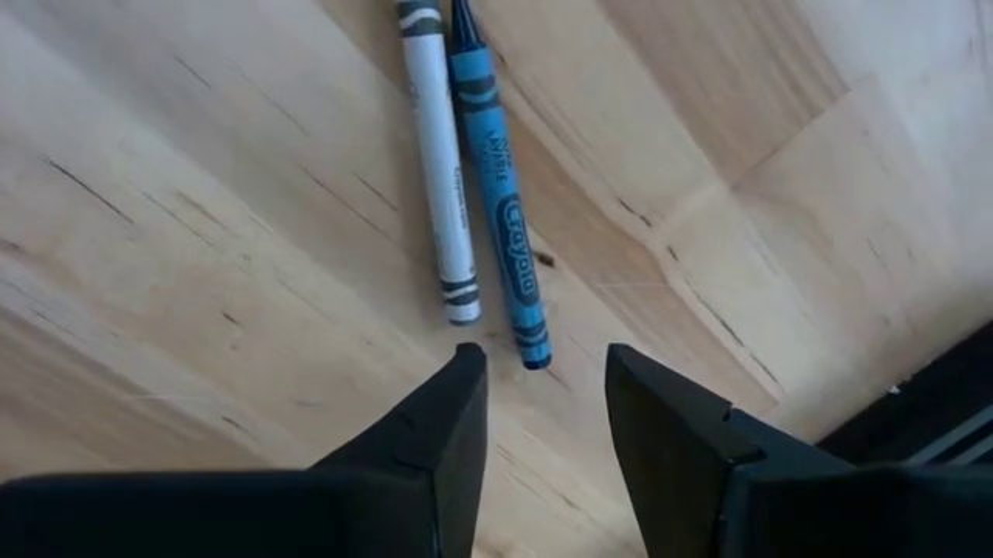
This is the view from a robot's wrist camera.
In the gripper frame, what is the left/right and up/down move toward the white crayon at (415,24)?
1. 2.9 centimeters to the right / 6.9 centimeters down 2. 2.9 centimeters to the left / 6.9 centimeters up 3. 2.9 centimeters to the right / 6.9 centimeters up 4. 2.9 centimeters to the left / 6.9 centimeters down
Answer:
2
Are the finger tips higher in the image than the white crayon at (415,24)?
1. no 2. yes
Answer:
1
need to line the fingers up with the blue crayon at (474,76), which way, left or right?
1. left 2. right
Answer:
1
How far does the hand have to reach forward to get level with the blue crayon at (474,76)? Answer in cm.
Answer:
1.7 centimeters
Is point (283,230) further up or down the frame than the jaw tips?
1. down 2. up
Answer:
2
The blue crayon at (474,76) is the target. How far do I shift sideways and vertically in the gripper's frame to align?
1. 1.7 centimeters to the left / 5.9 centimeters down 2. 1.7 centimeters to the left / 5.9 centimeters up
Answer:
2
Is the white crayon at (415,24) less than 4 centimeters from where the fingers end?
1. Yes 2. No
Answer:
2
